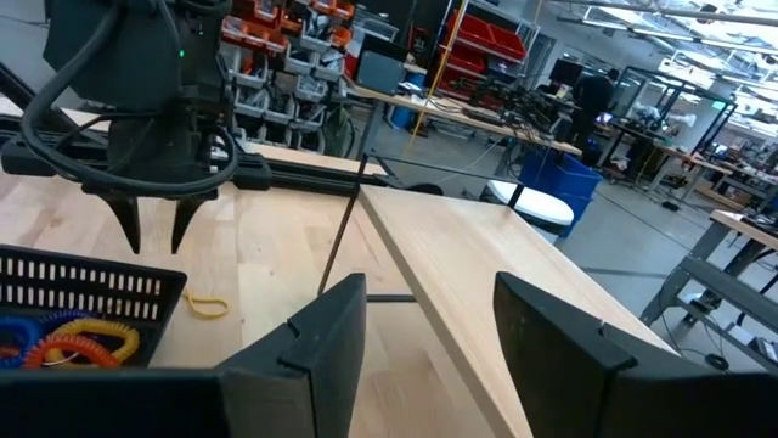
So is the black basket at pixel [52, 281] left of the fingers, or right of them?
left
Along the gripper's forward direction, how far do the fingertips have left to the black basket?
18.0 centimeters
